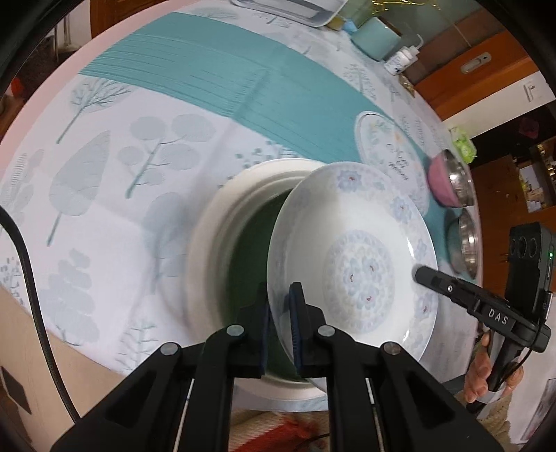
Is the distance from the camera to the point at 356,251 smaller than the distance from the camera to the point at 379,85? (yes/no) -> Yes
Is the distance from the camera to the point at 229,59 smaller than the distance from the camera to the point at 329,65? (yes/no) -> Yes
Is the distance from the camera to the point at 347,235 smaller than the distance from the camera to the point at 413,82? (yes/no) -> Yes
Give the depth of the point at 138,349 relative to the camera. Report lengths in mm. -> 122 millimetres
